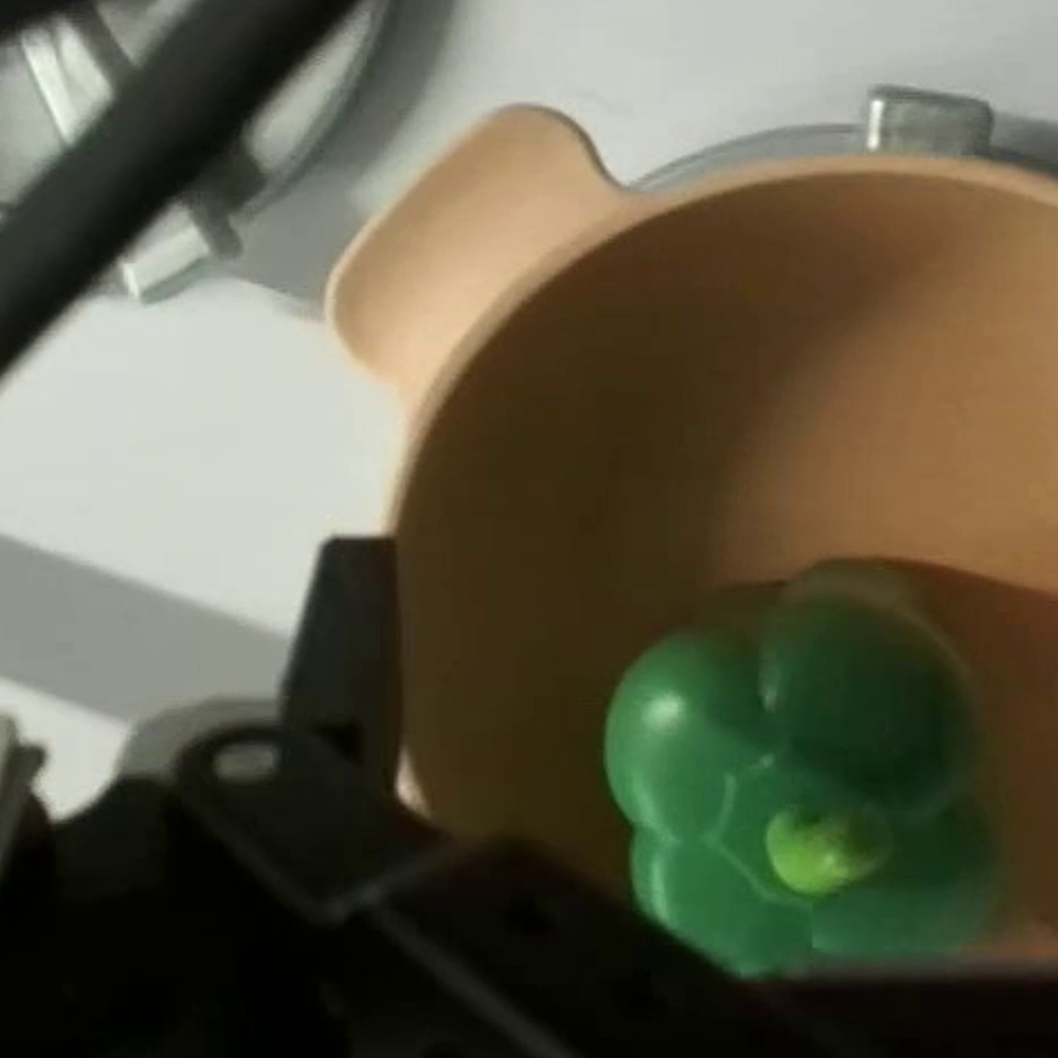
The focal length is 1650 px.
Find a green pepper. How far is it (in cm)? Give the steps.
Position in the image: (786, 743)
Endpoints: (618, 802), (976, 744)
Size in pixels = √((976 − 618)² + (802 − 744)²) = 363 px
True size ≈ 4.3 cm
Depth = focal length × true size ÷ size in pixels = 1650 × 4.3 ÷ 363 = 19.5 cm
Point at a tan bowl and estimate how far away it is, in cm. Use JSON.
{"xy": [746, 377], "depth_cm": 22.7}
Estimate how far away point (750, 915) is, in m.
0.196
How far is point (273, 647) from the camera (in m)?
0.293
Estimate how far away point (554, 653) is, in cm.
23.0
